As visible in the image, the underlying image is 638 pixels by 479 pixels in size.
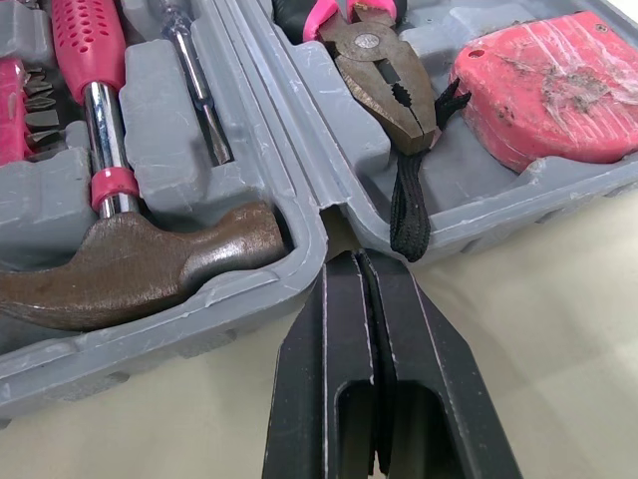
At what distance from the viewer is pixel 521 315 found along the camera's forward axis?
10.8cm

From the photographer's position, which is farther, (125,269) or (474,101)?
(474,101)

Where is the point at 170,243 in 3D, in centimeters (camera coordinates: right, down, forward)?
(-3.5, 0.1, 9.1)

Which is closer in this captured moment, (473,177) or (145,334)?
(145,334)

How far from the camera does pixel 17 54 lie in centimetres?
12.7

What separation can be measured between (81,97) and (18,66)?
0.075 feet

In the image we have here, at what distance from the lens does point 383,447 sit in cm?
6.2

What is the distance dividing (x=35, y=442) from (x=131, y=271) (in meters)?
0.045

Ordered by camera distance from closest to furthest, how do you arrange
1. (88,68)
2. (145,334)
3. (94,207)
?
1. (145,334)
2. (94,207)
3. (88,68)

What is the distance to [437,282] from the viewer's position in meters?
0.110

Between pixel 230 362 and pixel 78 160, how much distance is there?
0.068 m

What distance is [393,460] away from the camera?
61 millimetres

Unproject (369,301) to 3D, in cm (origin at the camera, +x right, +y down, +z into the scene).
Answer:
(1.0, 1.3, 7.9)

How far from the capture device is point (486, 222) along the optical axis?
3.67 inches

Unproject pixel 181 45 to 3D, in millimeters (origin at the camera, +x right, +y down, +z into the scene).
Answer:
(-48, -67, 136)

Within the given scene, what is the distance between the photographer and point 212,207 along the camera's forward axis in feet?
0.354

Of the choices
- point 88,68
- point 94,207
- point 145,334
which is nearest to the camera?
point 145,334

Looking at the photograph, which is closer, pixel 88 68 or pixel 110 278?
pixel 110 278

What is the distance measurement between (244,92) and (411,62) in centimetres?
5.3

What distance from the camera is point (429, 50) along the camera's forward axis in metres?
0.135

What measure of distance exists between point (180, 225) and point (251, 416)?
0.174 feet

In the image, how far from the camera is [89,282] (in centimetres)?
8.4
